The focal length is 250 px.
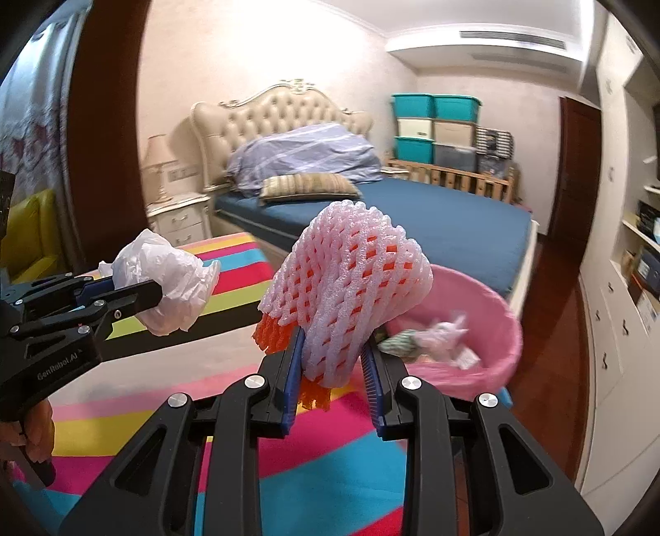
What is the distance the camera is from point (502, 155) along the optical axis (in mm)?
2198

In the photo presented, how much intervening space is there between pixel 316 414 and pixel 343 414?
2.3cm

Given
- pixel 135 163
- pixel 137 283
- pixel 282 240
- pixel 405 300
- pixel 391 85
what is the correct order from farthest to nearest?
1. pixel 391 85
2. pixel 282 240
3. pixel 135 163
4. pixel 137 283
5. pixel 405 300

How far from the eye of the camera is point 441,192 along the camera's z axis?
176.7cm

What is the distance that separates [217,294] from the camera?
0.339 meters

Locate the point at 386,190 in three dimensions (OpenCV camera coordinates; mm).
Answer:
(388, -592, 1725)

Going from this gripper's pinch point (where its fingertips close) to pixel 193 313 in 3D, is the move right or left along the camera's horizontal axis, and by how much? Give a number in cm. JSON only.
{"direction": "left", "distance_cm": 10.5}

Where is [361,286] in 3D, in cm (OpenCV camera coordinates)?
(1.2, 0.6, 10.3)

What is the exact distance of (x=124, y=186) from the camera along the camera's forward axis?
1.908 ft

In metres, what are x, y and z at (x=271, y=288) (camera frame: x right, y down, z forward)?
(-0.036, 0.009, 0.148)

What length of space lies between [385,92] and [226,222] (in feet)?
9.419

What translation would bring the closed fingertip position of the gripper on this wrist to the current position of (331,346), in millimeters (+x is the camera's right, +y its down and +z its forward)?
(-1, -6, -29)

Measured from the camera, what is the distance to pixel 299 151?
5.585 ft

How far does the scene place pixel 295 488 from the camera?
128 mm

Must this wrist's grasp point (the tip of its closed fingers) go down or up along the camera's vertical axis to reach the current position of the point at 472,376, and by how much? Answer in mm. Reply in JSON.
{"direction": "down", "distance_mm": 47}

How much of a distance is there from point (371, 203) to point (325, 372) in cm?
133.0

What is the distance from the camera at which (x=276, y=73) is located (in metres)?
1.830

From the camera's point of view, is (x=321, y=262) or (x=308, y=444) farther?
(x=308, y=444)

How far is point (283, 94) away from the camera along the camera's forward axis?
187.7cm

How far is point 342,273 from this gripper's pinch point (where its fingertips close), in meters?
0.043

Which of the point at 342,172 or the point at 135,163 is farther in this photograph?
the point at 342,172

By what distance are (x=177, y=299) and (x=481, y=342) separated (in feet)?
1.160

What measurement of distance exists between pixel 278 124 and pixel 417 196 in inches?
54.55

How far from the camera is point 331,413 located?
0.187 m

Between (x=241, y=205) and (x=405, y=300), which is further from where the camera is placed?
(x=241, y=205)

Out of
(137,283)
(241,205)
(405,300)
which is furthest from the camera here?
(241,205)

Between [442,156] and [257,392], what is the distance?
3.431 metres
